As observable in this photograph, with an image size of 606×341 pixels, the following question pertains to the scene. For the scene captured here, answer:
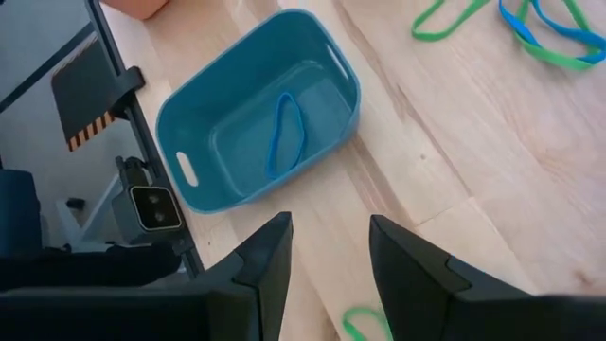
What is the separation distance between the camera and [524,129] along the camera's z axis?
0.214 metres

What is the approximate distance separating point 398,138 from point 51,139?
2.025m

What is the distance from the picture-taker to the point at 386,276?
88 millimetres

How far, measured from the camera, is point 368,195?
24.4 cm

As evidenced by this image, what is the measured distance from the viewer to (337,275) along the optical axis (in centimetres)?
24.5

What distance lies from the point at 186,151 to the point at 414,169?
0.619 ft

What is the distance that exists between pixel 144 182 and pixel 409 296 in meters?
0.279

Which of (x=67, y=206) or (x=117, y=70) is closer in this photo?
(x=117, y=70)

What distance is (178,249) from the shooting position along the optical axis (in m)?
0.296

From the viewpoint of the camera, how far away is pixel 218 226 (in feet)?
0.941

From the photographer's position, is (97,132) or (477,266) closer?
(477,266)

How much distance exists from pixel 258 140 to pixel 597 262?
0.259m

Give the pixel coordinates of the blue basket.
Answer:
[204,95]

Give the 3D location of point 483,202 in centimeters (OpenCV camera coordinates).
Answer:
(12.8, 2.1, 21.7)

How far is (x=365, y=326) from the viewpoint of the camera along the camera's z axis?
0.234 metres

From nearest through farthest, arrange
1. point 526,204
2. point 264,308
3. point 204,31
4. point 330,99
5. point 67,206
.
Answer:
point 264,308 → point 526,204 → point 330,99 → point 204,31 → point 67,206

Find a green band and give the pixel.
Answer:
(365, 325)

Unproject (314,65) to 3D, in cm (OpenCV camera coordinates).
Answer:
(1.0, -9.3, 26.7)

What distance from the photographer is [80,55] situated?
1645 mm
